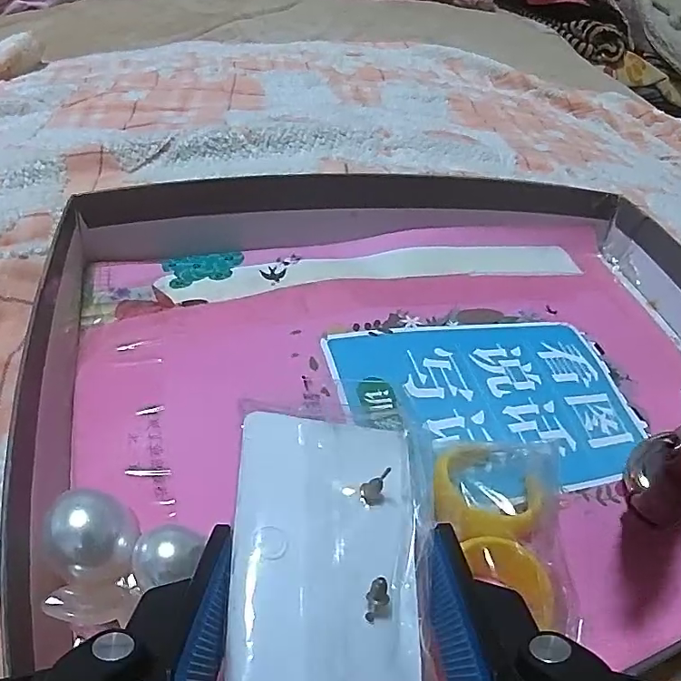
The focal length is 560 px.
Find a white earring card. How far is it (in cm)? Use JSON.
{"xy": [324, 569], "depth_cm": 11.2}
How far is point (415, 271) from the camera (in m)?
0.259
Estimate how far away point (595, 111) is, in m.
0.524
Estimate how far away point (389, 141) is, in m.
0.368
